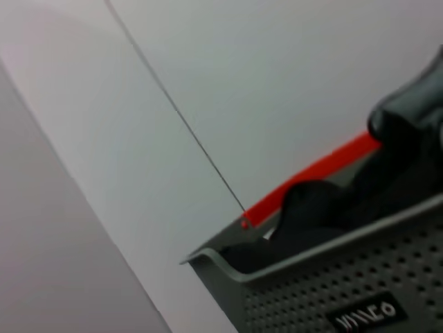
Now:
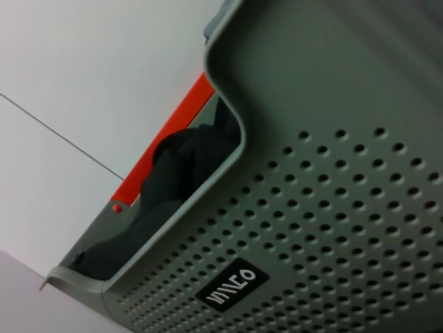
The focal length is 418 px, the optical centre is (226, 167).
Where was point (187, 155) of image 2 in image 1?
[339, 198]
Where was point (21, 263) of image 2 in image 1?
[117, 249]
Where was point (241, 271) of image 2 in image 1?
[383, 304]
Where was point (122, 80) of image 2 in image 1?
[277, 122]
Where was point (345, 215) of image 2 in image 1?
out of view
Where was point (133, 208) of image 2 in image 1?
[258, 230]
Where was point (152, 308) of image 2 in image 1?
[275, 313]
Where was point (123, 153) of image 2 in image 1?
[250, 183]
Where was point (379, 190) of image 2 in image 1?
out of view
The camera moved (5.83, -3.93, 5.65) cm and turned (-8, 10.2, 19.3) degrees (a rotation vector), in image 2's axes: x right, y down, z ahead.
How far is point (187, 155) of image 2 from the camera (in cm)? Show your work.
Same point in image 1: (339, 198)
Lens distortion: small
Without the rotation = (339, 198) rotated by (8, -10.2, -19.3) degrees = (258, 115)
Shift in x = 258 − 187 = 71 px
Pixels from centre = 258 − 226 = 32 px
Depth = (focal length × move right − pixels from centre × move ahead) / shift = (418 × 5.83 − 32 × 5.65) / 71 = (2436.94 − 180.8) / 71 = 2256.14 / 71 = 31.8 cm
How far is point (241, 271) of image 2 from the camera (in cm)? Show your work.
Same point in image 1: (383, 304)
Lens distortion: small
Without the rotation = (383, 304) rotated by (8, -10.2, -19.3) degrees = (324, 195)
Shift in x = 324 − 241 = 83 px
Pixels from centre = 324 − 226 = 98 px
Depth = (focal length × move right − pixels from centre × move ahead) / shift = (418 × 5.83 − 98 × 5.65) / 83 = (2436.94 − 553.7) / 83 = 1883.24 / 83 = 22.7 cm
